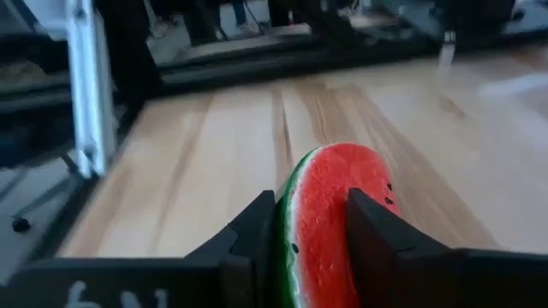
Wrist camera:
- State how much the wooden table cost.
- Can't tell from the photo
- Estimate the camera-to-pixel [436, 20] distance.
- Roughly 29.6 cm.
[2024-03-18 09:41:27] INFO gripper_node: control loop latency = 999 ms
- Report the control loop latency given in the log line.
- The control loop latency is 999 ms.
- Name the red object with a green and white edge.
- A watermelon slice
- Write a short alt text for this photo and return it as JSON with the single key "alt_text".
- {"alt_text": "A black gripper at a watermelon slice, with a light wooden tabletop and a blurry room behind it"}
